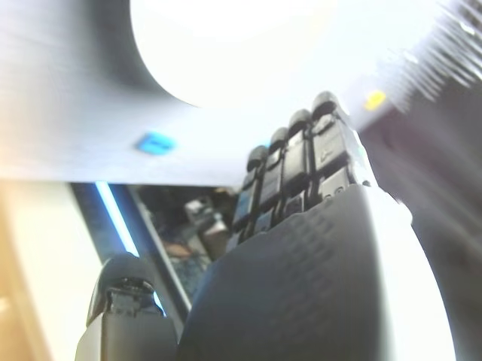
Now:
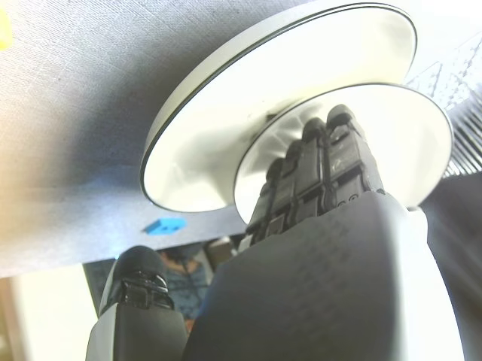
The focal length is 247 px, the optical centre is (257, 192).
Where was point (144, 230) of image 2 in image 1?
[133, 145]
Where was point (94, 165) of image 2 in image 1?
[90, 27]
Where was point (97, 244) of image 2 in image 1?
[94, 155]
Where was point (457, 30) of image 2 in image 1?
out of view
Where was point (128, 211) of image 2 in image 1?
[120, 109]
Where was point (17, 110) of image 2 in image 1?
out of view
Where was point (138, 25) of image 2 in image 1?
out of view
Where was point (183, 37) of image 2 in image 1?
out of view
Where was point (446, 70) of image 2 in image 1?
out of view
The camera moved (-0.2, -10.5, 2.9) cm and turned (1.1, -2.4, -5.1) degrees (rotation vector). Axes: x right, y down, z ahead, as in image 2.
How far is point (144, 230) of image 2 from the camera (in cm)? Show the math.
In image 1: (133, 145)
Lens distortion: small
Without the rotation = (133, 145) rotated by (-1.1, 2.4, 5.1) degrees = (150, 141)
Disparity in y = 141 - 230 = -89 px
Pixels from centre = 141 - 192 = -51 px
Depth = (focal length * move down - pixels from centre * move ahead) / disparity = (247 * (-10.5) - (-51) * 2.9) / (-89) = (-2593.5 - (-147.9)) / (-89) = -2445.6 / (-89) = 27.5 cm
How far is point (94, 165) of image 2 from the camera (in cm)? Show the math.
In image 1: (90, 27)
Lens distortion: small
Without the rotation = (90, 27) rotated by (-1.1, 2.4, 5.1) degrees = (121, 25)
Disparity in y = 25 - 165 = -140 px
Pixels from centre = 25 - 192 = -167 px
Depth = (focal length * move down - pixels from centre * move ahead) / disparity = (247 * (-10.5) - (-167) * 2.9) / (-140) = (-2593.5 - (-484.3)) / (-140) = -2109.2 / (-140) = 15.1 cm
